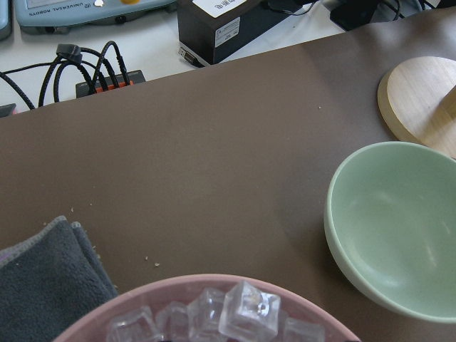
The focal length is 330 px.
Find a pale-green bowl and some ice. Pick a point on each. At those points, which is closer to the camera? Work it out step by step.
Pale-green bowl: pixel (390, 210), depth: about 28.5 cm
Ice: pixel (249, 320), depth: about 16.9 cm
Depths: 16.9 < 28.5
Closer: ice
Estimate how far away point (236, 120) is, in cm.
33.7
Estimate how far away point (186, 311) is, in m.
0.175
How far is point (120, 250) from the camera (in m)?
0.266
